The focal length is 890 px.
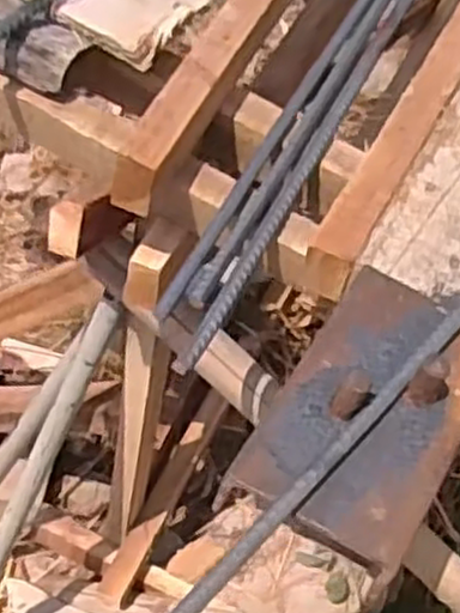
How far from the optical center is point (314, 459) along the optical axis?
541 millimetres

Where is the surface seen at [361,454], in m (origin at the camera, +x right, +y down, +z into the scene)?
(0.083, 0.094, 0.552)

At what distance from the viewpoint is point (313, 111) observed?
83.1cm

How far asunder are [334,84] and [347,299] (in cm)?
29.5

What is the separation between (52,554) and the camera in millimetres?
1594

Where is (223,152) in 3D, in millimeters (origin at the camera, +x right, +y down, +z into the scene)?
(-5, -139, 844)

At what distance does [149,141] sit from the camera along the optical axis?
0.714 meters

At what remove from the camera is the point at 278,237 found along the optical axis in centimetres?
75.4

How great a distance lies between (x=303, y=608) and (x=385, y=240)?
40.52 inches

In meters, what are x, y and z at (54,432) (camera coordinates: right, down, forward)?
(-0.219, 0.160, 1.107)

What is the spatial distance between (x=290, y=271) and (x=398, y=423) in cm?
23.4

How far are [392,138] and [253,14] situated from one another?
181mm

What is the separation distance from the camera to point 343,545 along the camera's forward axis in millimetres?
517

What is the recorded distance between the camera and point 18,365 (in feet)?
5.533

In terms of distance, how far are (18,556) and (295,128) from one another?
1082 mm

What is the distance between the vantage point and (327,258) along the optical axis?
67.0 centimetres

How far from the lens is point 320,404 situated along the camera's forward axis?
22.37 inches
